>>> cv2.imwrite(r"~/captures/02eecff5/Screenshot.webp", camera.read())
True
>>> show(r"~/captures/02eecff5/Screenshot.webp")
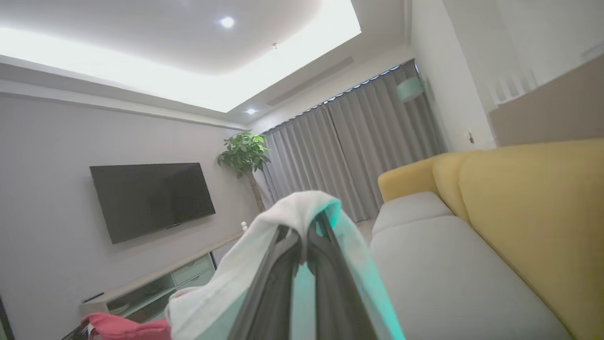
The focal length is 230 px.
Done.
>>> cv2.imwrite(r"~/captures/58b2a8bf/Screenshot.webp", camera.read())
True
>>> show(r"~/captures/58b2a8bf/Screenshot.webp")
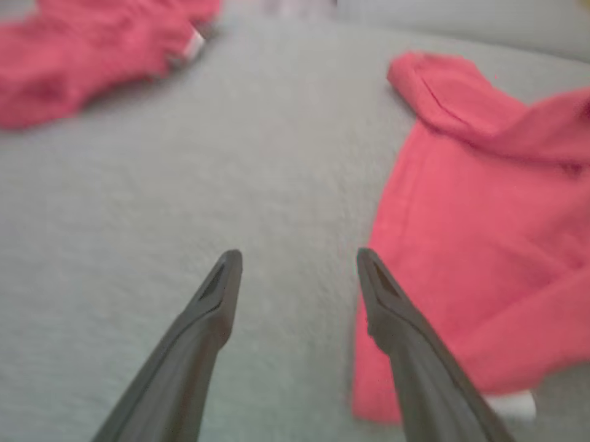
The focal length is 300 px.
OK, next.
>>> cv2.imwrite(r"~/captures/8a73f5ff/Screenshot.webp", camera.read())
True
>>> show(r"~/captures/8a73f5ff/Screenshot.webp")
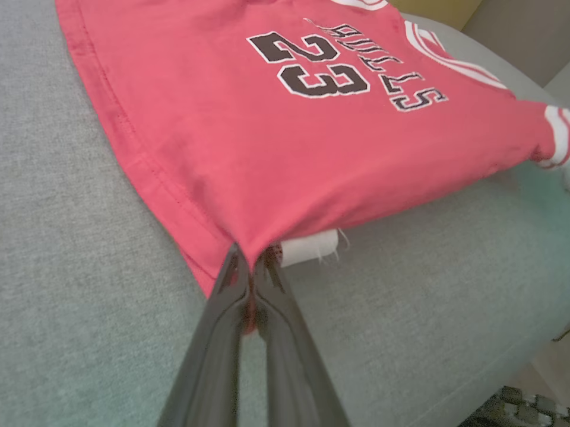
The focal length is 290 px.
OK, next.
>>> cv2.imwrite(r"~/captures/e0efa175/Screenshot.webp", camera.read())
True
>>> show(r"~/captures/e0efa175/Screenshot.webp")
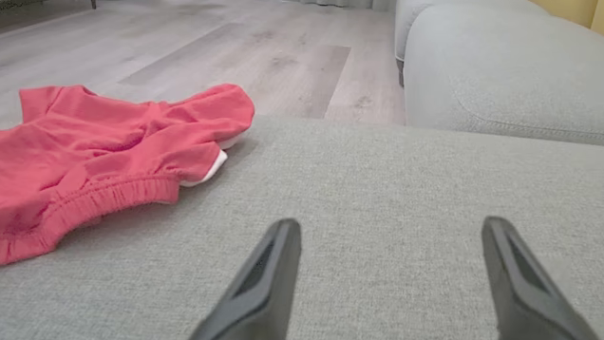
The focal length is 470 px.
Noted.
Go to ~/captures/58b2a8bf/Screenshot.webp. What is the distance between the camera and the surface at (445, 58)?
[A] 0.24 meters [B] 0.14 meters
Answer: A
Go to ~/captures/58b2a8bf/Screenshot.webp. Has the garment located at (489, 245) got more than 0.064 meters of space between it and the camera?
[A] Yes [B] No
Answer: A
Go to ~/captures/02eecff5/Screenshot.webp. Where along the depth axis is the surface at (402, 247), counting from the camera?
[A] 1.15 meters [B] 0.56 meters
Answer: A
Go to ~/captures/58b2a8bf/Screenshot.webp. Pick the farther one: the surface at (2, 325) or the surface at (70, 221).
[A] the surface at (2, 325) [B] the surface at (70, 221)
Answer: B
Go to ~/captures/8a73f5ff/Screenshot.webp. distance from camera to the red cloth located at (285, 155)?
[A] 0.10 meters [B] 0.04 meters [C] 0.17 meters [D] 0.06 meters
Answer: C
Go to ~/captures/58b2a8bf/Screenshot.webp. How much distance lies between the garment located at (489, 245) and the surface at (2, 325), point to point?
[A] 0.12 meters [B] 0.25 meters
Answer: B
